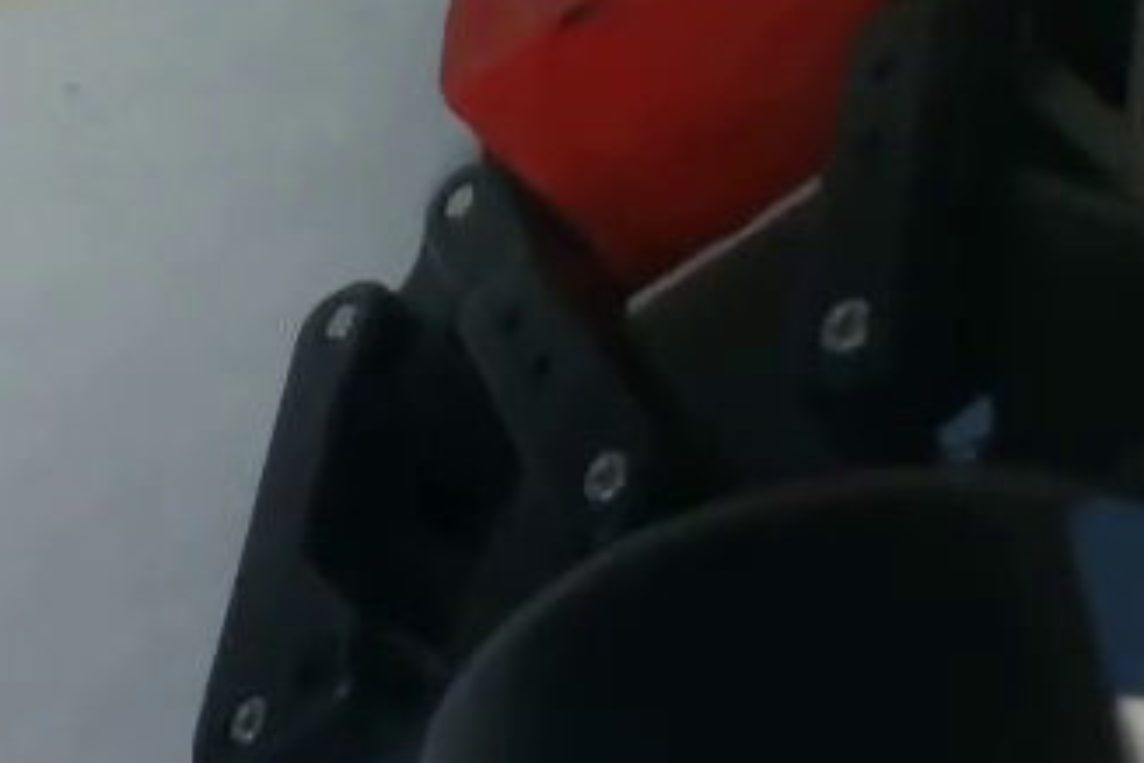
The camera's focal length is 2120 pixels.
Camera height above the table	11.4 inches
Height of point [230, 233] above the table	0.0 inches
